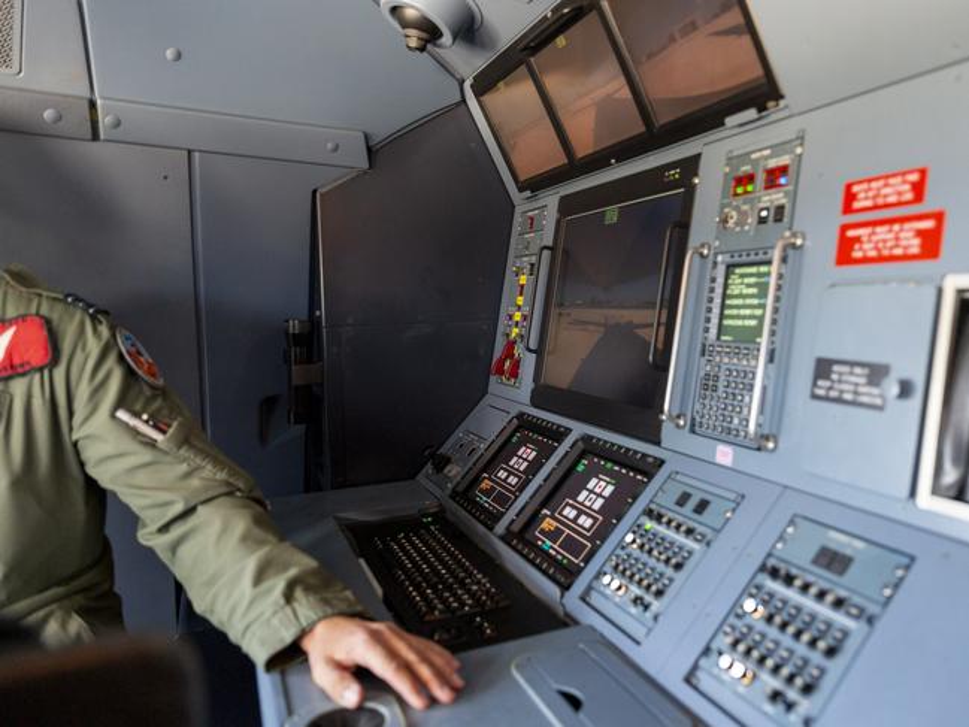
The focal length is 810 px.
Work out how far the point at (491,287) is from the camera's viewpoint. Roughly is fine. ~69 in.
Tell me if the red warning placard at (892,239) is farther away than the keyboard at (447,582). No.
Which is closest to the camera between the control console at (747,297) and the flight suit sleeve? The flight suit sleeve.
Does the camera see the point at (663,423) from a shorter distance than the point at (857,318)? No.
